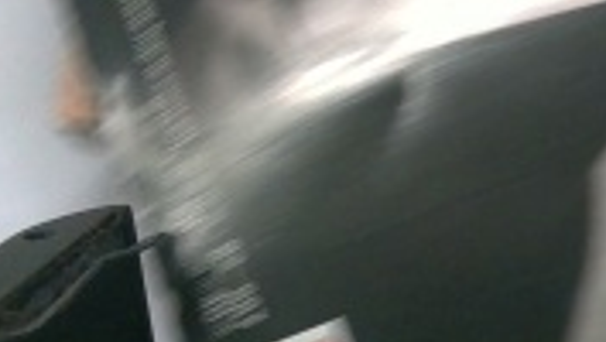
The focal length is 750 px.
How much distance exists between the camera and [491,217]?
9.0 cm

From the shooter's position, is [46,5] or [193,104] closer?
[193,104]

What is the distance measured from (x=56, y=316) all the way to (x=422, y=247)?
0.132 feet

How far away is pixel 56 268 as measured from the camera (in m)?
0.081

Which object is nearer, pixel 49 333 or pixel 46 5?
pixel 49 333

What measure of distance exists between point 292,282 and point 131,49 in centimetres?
3.7

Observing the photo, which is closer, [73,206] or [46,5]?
[73,206]

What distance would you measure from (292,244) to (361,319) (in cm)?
1.2

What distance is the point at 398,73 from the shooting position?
0.317 feet

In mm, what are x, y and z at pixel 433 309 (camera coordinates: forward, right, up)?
(88, 16, -17)

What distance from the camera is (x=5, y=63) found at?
0.145m

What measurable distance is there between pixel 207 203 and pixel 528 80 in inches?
1.71

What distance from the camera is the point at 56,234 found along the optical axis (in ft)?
0.284

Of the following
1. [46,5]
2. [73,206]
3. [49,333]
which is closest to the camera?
[49,333]

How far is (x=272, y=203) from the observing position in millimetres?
94

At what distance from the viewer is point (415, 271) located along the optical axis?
90 mm

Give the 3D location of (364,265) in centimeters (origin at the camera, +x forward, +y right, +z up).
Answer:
(9.1, 0.8, -1.1)

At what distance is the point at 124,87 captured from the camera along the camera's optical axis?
4.03 inches

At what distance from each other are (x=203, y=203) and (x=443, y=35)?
1.46 inches

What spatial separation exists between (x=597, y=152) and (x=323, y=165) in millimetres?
35

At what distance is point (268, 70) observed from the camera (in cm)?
9.9

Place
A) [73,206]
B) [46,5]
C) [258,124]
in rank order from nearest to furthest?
[258,124] < [73,206] < [46,5]

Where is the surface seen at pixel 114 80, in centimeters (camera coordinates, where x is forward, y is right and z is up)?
(10.3, -2.3, 1.1)
